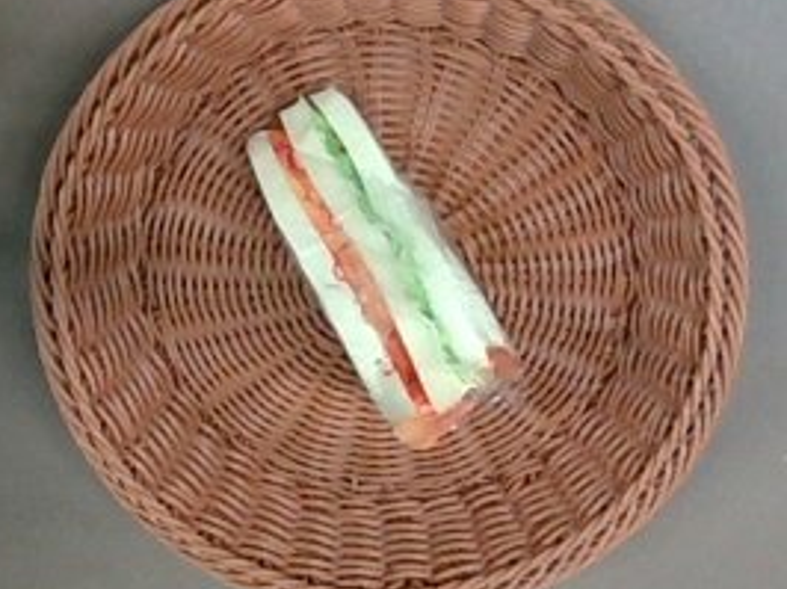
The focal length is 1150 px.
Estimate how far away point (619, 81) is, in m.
0.449
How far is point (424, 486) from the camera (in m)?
0.534
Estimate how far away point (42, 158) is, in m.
0.522
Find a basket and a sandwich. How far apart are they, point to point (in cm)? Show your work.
Basket: pixel (557, 140), depth ≈ 49.2 cm
Sandwich: pixel (424, 341), depth ≈ 40.6 cm
Offset in the image plane ≈ 10.1 cm
Depth offset = 49.2 - 40.6 = 8.6 cm
Straight-line distance = √(offset in the image plane² + depth offset²) = √(10.1² + 8.6²) = 13.3 cm
